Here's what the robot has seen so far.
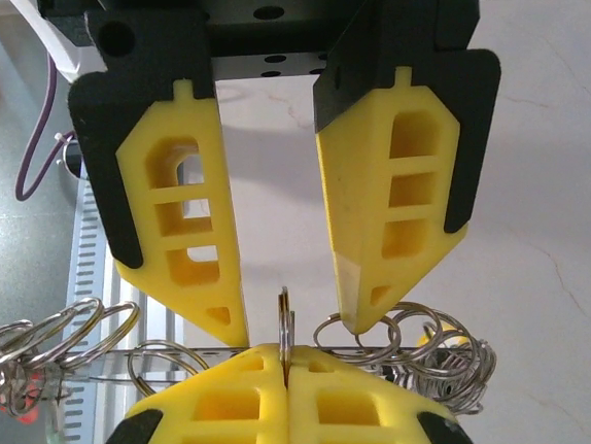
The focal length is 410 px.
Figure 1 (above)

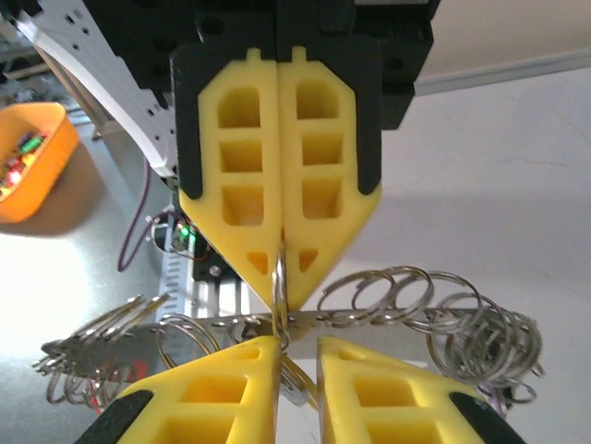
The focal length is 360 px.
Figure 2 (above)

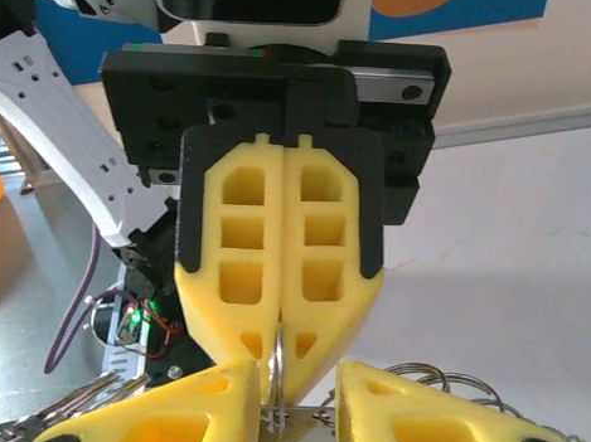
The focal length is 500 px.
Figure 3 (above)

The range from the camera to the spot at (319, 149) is 127 mm.
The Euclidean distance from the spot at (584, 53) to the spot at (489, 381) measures 556 mm.
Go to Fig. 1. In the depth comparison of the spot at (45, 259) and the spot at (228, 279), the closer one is the spot at (228, 279).
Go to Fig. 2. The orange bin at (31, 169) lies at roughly 588 mm from the camera.
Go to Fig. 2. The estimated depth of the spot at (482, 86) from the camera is 648 mm.
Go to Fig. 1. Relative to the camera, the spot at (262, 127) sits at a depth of 519 mm.
